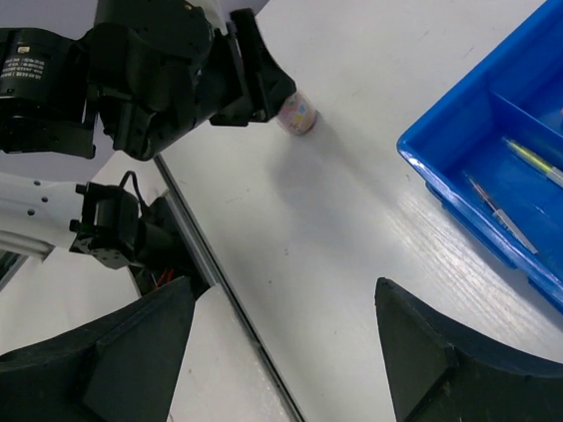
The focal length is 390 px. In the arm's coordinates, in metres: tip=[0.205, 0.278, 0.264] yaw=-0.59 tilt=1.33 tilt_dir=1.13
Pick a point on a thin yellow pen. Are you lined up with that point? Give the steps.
Thin yellow pen: at (559, 180)
Going straight down, the gripper lands at: (438, 356)
Offset right in the picture ≈ 0.121 m
Offset up in the picture ≈ 0.130 m
Picture right, in the arm's axes = (cos(yaw), sin(yaw)) = (cos(-0.59), sin(-0.59)) = (0.831, -0.556)
Picture up, in the arm's axes = (-sin(yaw), cos(yaw)) = (0.556, 0.831)
Move = offset right × picture right + offset up × picture up = 0.121 × (0.831, -0.556) + 0.130 × (0.556, 0.831) = (0.173, 0.041) m
New position = tip + move = (0.205, 0.278) + (0.173, 0.041) = (0.378, 0.319) m
Length of the move = √(0.173² + 0.041²) = 0.178 m
Lined up (within 0.02 m)? 0.178 ≥ 0.02, so no
